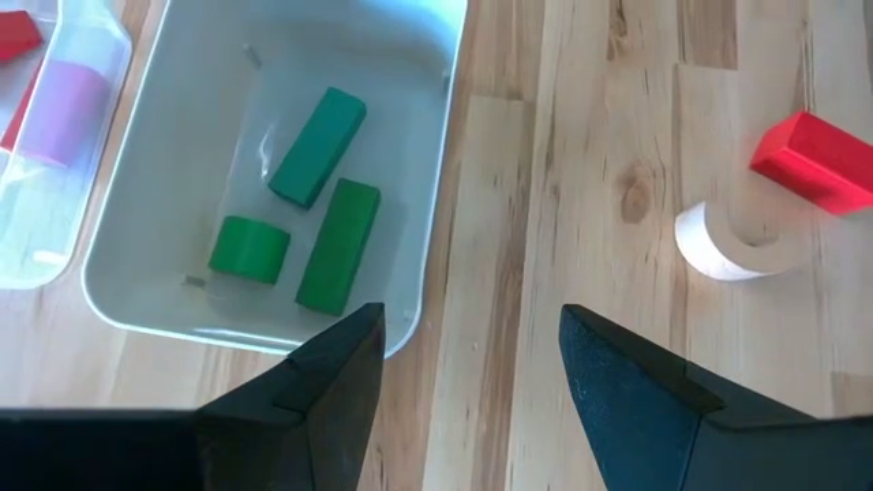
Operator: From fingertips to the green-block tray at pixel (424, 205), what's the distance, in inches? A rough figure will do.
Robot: 7
